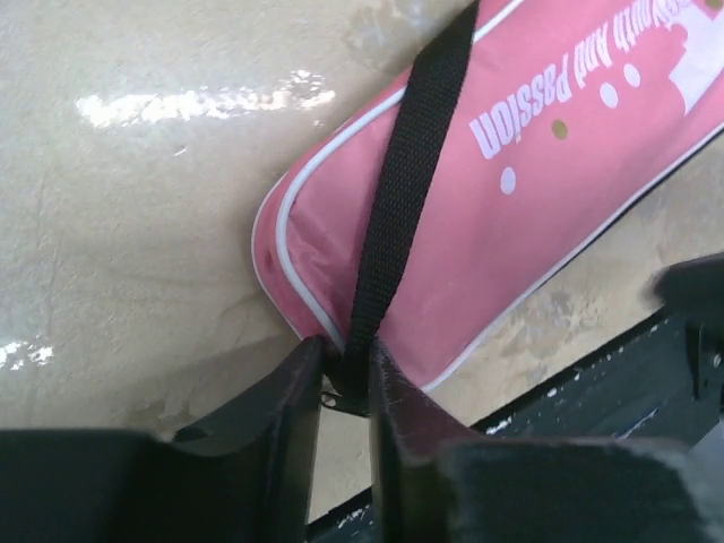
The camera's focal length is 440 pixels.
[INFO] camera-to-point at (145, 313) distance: 13.9 centimeters
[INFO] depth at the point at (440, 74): 15.1 centimeters
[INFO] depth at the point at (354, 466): 19.1 centimeters
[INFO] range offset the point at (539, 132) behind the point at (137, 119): 4.5 centimeters
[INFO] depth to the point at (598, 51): 19.3 centimeters
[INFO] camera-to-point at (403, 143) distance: 14.5 centimeters
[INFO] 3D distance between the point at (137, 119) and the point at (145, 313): 6.0 centimeters
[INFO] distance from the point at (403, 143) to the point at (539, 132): 6.6 centimeters
